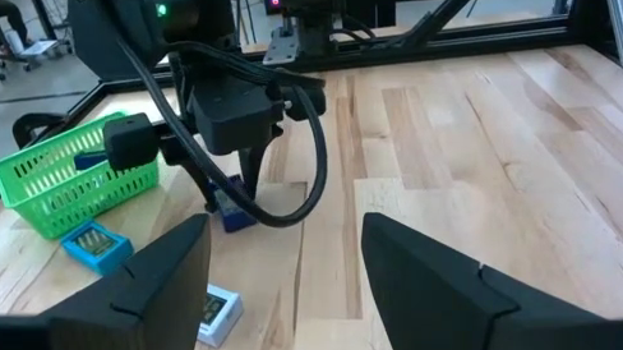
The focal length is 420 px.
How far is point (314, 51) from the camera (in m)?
0.620
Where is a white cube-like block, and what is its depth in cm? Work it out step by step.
Position in the image: (224, 303)
Opposite edges: (215, 347), (226, 290)
Apparent span = √((226 - 215)² + (347 - 290)²) = 58 px
Actual span ≈ 3.6 cm
Depth = focal length × actual span / apparent span = 420 × 3.6 / 58 = 26.1 cm
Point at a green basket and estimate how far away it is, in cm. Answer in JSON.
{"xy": [59, 196], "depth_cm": 37.8}
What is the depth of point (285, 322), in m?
0.271
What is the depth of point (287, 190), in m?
0.392
